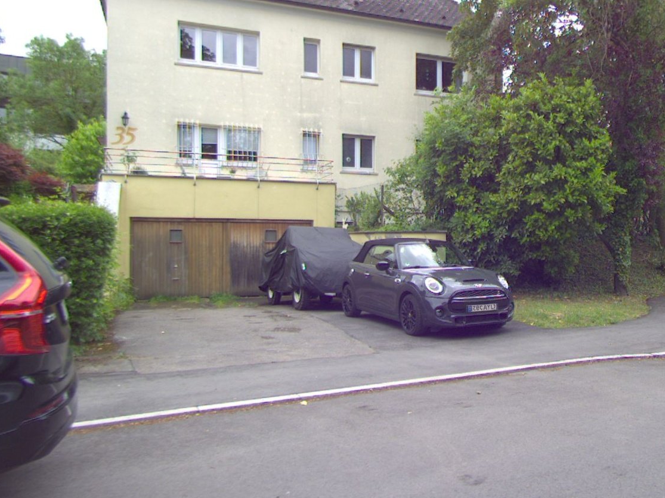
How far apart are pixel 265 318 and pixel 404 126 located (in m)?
11.8

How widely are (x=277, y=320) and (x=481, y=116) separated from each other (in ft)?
21.0

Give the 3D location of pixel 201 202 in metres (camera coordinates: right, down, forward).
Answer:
(-3.44, -1.19, 16.30)

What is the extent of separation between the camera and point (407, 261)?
945 cm

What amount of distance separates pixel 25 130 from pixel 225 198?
113 feet

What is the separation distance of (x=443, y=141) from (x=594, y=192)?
330 centimetres

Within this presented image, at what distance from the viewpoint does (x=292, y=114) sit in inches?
752

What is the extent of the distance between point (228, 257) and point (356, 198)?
12.6 feet

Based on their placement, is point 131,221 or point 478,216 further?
point 131,221

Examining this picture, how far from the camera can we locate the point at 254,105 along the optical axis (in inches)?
739

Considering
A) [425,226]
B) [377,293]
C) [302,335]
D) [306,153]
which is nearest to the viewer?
[302,335]

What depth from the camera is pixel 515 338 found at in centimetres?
799

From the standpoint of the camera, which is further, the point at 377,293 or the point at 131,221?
the point at 131,221

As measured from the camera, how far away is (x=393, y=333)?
848 cm

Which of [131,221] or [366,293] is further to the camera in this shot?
[131,221]

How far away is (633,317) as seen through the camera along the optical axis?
30.3ft

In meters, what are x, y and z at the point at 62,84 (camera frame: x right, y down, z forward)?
(-18.67, -11.11, 43.95)

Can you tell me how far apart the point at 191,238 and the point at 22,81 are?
32212mm

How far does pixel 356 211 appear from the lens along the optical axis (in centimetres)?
1614

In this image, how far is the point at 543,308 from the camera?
9992mm

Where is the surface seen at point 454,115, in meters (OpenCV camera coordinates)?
(2.63, -2.76, 12.34)

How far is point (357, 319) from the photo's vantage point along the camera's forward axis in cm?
984

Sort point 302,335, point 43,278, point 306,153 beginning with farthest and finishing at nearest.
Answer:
1. point 306,153
2. point 302,335
3. point 43,278
